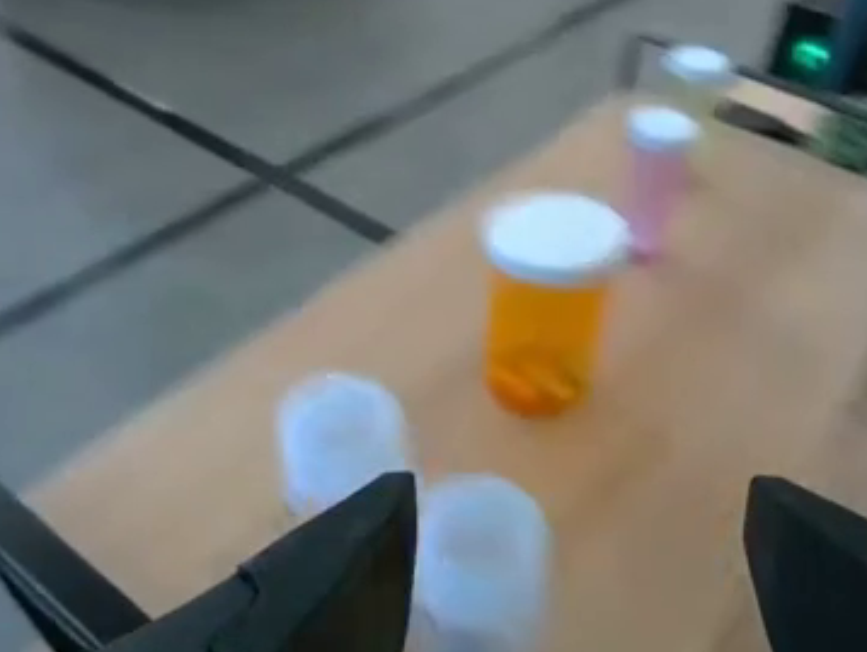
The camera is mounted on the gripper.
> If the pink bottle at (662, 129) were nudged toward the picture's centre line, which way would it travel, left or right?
left
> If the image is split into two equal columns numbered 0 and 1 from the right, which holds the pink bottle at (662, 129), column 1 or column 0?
column 0
